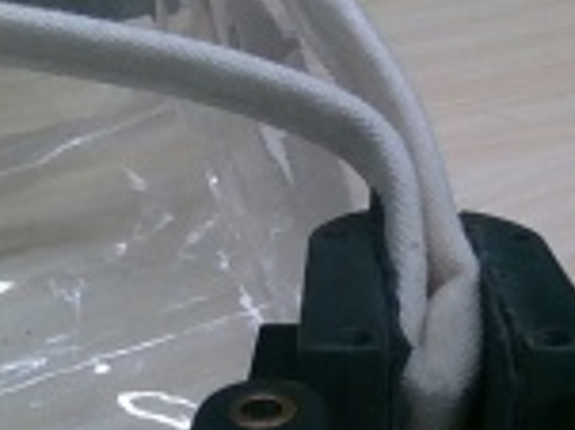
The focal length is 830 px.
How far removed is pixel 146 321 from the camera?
0.963ft

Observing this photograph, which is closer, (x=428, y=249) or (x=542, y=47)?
(x=428, y=249)

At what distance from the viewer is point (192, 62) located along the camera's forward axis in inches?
3.75

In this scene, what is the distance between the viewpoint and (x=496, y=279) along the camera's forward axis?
91mm

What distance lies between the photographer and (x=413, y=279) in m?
0.095

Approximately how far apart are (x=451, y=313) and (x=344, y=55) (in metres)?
0.035

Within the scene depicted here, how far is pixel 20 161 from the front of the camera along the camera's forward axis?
327mm

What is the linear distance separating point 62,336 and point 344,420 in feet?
0.745

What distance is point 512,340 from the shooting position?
8.1cm

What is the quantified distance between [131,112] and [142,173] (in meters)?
0.030

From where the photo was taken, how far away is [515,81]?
36.1 centimetres

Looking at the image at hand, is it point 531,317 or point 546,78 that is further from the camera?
point 546,78

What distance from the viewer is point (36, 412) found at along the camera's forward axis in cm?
27.5

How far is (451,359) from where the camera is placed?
9.0 centimetres

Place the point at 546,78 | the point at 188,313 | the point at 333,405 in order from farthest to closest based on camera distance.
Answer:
the point at 546,78 → the point at 188,313 → the point at 333,405

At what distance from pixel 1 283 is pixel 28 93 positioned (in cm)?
8.7

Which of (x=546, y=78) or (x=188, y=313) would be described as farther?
(x=546, y=78)

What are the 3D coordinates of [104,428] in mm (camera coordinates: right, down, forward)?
(-59, 70, 273)

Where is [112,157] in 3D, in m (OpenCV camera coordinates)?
(-0.067, -0.022, 0.329)

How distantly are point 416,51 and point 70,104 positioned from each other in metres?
0.150

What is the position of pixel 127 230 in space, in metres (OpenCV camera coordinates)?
(-0.059, 0.006, 0.312)

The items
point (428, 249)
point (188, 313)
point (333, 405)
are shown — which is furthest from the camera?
point (188, 313)

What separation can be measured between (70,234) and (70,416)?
70 mm
